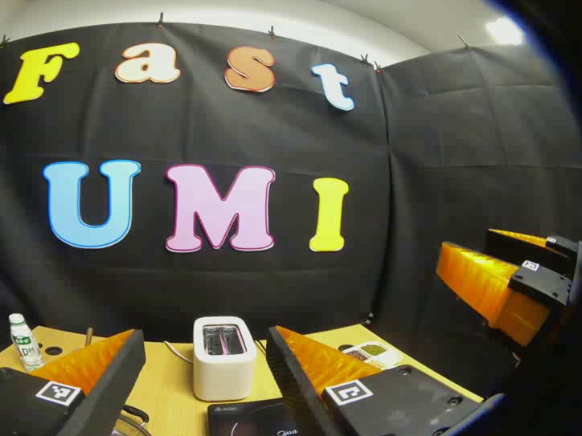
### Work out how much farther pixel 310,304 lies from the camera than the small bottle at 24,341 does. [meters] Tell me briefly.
Just about 0.646m.

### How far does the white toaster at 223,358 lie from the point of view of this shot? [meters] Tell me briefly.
0.395m.

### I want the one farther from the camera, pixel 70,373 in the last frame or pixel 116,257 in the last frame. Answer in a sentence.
It's pixel 116,257 in the last frame.

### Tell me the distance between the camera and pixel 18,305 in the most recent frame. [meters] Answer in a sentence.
Its depth is about 0.449m.

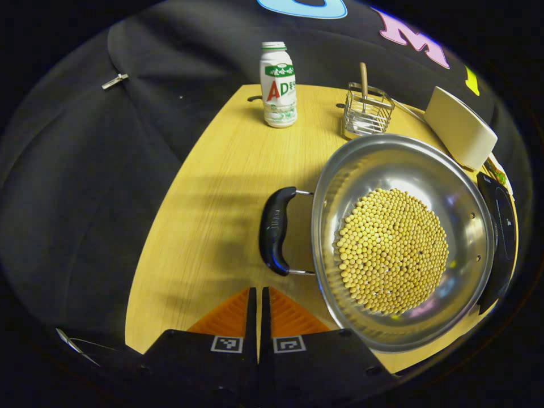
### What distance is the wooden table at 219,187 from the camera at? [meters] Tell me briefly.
About 0.247m from the camera.

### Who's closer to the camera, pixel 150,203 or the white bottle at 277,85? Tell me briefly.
The white bottle at 277,85.

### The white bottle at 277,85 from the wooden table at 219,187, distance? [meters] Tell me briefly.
Estimated: 0.209m.

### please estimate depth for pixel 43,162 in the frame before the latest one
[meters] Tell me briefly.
Approximately 0.512m.

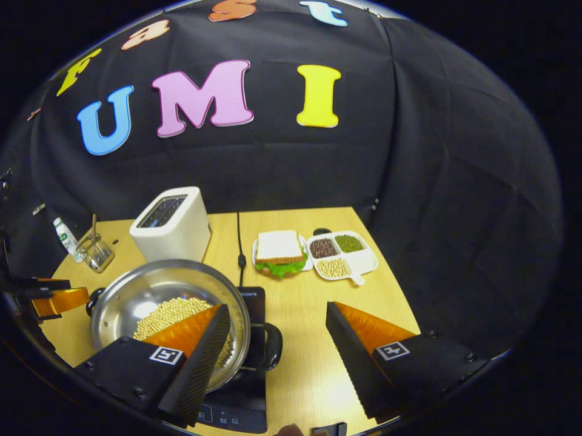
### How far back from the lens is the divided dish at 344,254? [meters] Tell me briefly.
Approximately 0.461m.

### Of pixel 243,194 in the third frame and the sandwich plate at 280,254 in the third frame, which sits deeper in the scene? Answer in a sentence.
Pixel 243,194 in the third frame is further.

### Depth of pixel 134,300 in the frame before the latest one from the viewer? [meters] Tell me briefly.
Roughly 0.152m.

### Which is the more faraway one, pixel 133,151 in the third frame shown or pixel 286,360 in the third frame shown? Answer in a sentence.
Pixel 133,151 in the third frame shown is further.

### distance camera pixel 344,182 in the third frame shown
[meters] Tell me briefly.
Close to 0.821m.

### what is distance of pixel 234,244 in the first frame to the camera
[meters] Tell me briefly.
Maybe 0.795m.

